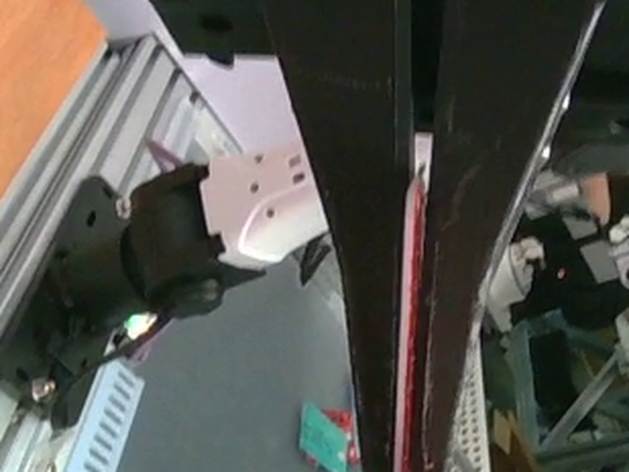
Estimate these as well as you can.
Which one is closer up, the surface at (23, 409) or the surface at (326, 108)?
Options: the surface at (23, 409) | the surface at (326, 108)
the surface at (326, 108)

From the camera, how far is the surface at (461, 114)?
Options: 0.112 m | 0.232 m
0.112 m

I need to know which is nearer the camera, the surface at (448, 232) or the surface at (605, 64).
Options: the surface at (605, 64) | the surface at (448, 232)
the surface at (448, 232)

